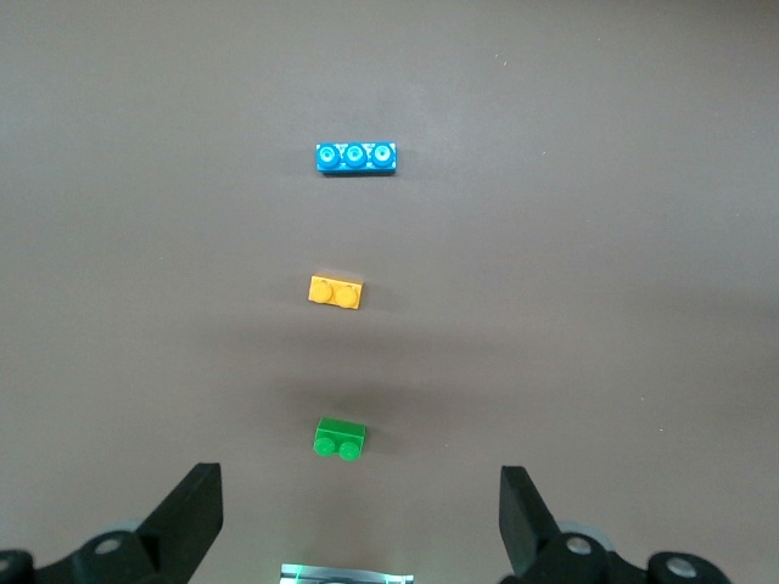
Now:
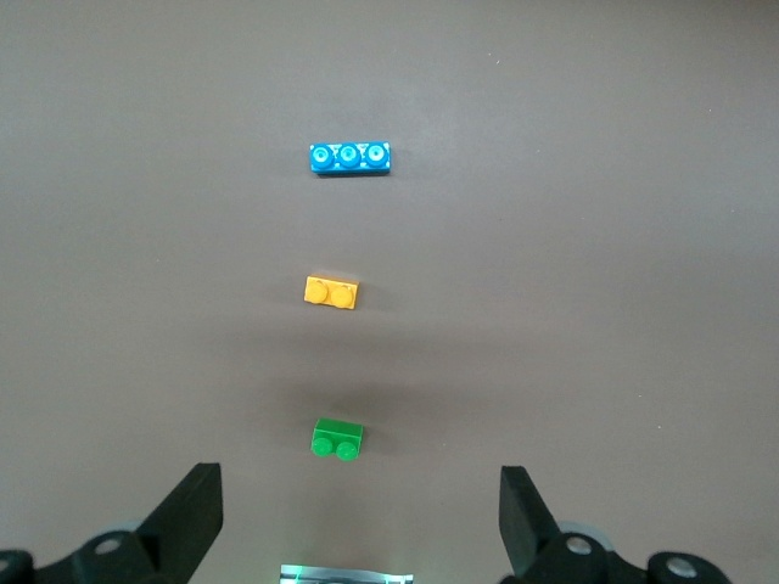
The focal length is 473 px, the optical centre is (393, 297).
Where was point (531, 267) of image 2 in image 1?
[535, 268]
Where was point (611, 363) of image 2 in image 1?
[613, 365]
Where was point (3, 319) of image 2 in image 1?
[4, 316]
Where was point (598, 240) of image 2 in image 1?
[602, 242]
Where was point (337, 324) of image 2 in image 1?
[341, 323]
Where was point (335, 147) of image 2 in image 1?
[341, 147]
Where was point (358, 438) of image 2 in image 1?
[361, 438]
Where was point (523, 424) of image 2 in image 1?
[526, 425]
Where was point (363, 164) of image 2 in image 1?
[369, 164]
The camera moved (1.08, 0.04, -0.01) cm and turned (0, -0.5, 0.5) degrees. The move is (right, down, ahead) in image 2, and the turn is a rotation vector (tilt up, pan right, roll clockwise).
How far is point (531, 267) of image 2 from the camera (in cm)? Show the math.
Match in image 1: (535, 268)
Lens distortion: small
Without the rotation = (535, 268) rotated by (0, 0.5, -0.5) degrees = (539, 267)
Parallax in x = 539 − 531 = 8 px, too small to triangulate
Estimated depth ≈ 61.6 cm
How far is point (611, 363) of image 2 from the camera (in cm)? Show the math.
Match in image 1: (613, 365)
Lens distortion: small
Without the rotation = (613, 365) rotated by (0, 0.5, -0.5) degrees = (619, 363)
Parallax in x = 619 − 611 = 8 px, too small to triangulate
Estimated depth ≈ 63.9 cm
